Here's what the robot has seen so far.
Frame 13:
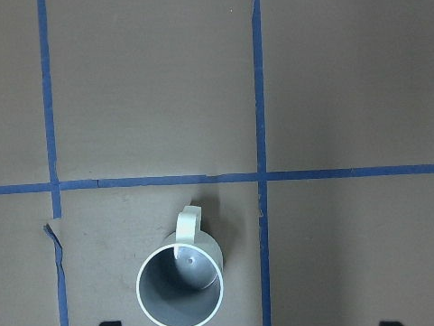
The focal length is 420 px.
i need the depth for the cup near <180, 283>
18.9in

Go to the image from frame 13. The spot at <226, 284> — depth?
19.0in

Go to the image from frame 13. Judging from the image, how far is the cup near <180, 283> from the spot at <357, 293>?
8.0in

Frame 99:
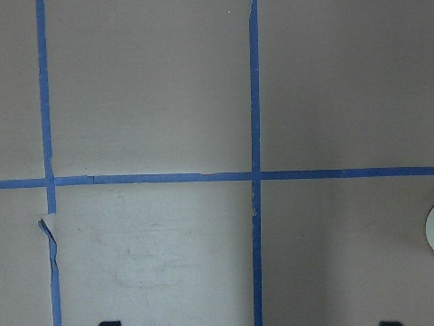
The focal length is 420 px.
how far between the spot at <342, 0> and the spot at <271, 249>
11.6in

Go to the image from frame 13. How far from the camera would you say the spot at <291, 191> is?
18.8in

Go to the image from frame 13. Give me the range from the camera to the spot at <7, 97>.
19.0in

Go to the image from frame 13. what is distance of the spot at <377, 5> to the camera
18.3in

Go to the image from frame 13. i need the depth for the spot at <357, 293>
18.8in

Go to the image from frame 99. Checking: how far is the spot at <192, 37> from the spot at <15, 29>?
7.9in

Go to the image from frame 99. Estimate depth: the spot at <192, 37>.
18.9in

